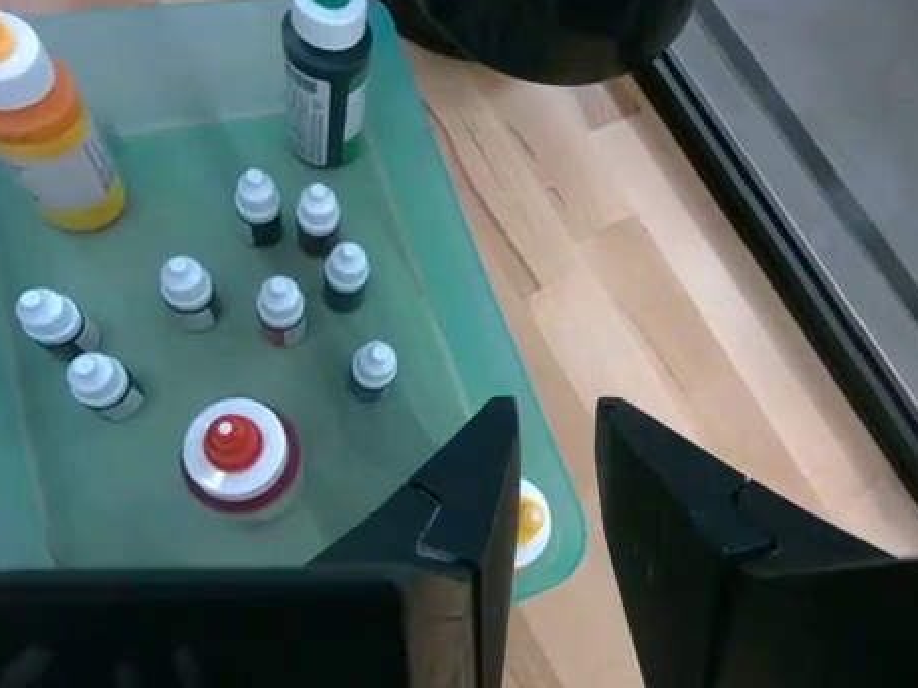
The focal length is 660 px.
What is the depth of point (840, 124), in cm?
171.8
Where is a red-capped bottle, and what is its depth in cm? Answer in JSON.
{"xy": [237, 452], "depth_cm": 17.3}
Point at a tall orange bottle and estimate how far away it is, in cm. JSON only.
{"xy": [31, 118], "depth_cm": 21.1}
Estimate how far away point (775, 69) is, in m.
1.72
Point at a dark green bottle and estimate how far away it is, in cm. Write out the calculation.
Pixel: (327, 77)
Edges: (285, 64), (370, 64)
Size in the image = 370 - 285 = 85 px
Physical size ≈ 3.2 cm
Depth = focal length · physical size / size in the image = 660 · 3.2 / 85 = 24.8 cm
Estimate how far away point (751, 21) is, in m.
1.76
